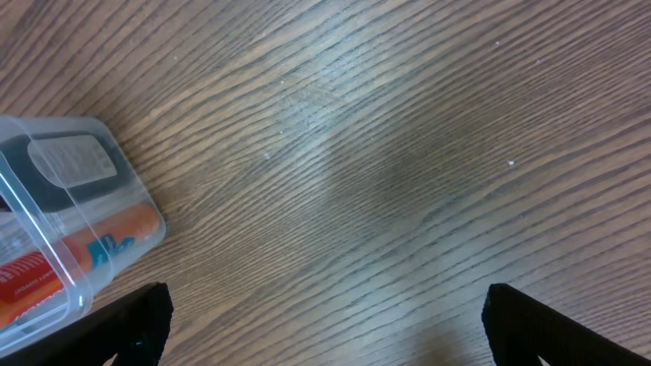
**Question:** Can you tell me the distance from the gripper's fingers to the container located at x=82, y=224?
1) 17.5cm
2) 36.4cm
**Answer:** 1

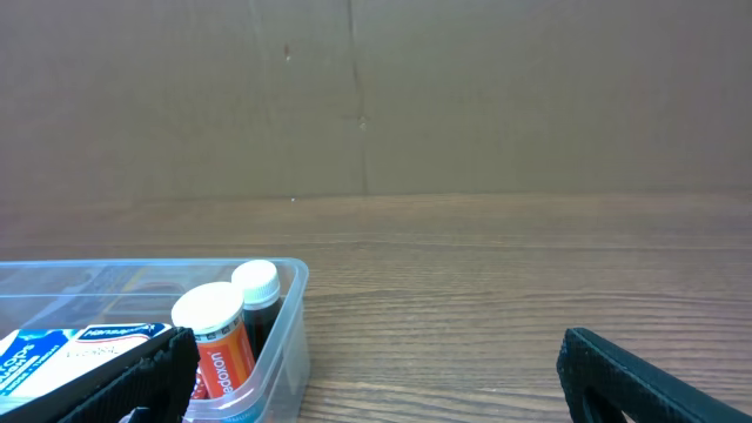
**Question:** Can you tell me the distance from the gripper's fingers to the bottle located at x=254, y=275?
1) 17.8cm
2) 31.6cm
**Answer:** 1

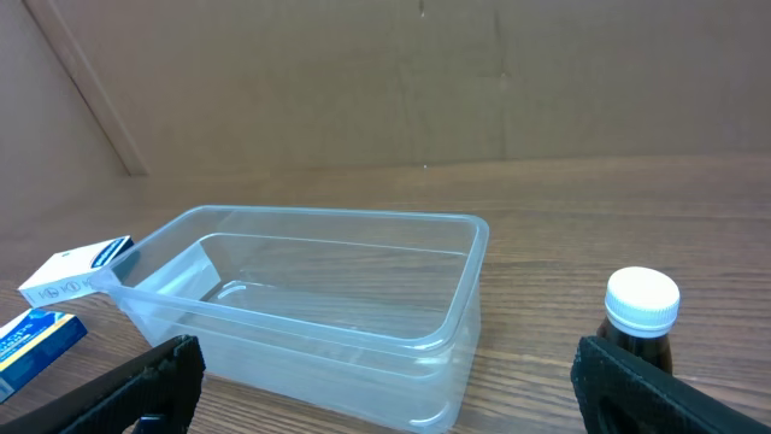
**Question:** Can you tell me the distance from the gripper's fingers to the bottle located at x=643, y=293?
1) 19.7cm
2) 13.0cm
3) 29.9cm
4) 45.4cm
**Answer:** 2

